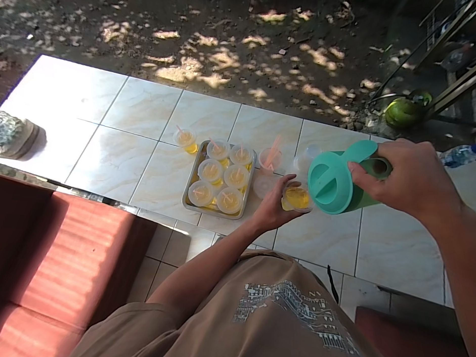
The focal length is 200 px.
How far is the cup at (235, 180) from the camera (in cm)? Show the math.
Edges: (242, 166), (242, 193)
True size ≈ 10.8 cm
Apparent size = 193 - 166 = 27 px
Distance = focal length * true size / apparent size = 200 * 10.8 / 27 = 80.0 cm
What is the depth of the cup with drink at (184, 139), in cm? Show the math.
Edges: (175, 132), (197, 150)
True size ≈ 11.7 cm
Apparent size = sqrt((197 - 175)^2 + (150 - 132)^2) = 28 px
Distance = focal length * true size / apparent size = 200 * 11.7 / 28 = 83.6 cm
